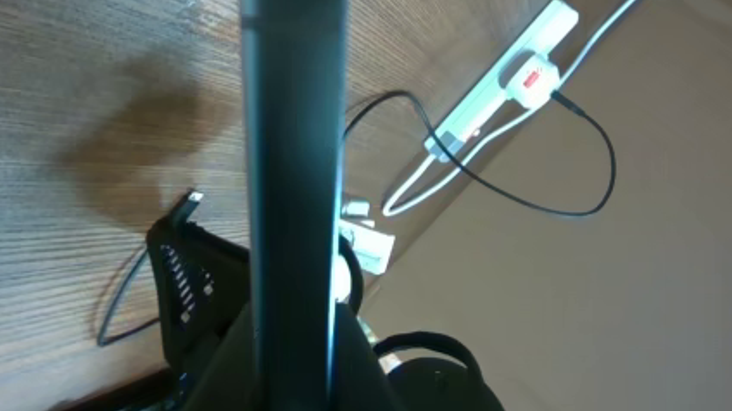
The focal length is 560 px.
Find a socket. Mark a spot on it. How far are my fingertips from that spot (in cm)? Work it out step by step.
Where the fingertips would meet: pixel (292, 331), depth: about 9.5 cm
Socket: pixel (551, 26), depth: about 56.8 cm
Forward = object depth - fingertip depth = 56.8 - 9.5 = 47.3 cm
Right of the fingertips: about 25.9 cm
Down from the fingertips: about -14.2 cm
Total distance = sqrt(forward^2 + right^2 + down^2) = sqrt(47.3^2 + 25.9^2 + (-14.2)^2) = 55.8 cm
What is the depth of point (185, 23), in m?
0.236
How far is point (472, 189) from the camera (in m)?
0.971
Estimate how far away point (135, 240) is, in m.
0.332
